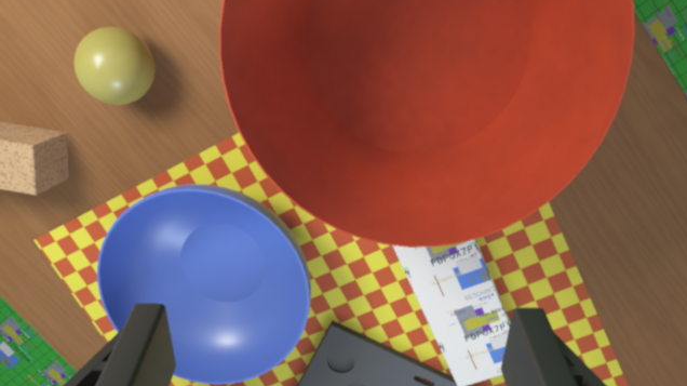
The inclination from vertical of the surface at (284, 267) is 59 deg.
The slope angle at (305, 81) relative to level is 65 deg.
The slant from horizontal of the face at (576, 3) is 76 deg.
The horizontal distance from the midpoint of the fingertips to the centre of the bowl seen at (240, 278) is 203 mm.
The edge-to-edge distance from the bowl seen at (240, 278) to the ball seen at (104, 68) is 70 mm.
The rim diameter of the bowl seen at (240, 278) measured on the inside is 170 mm.
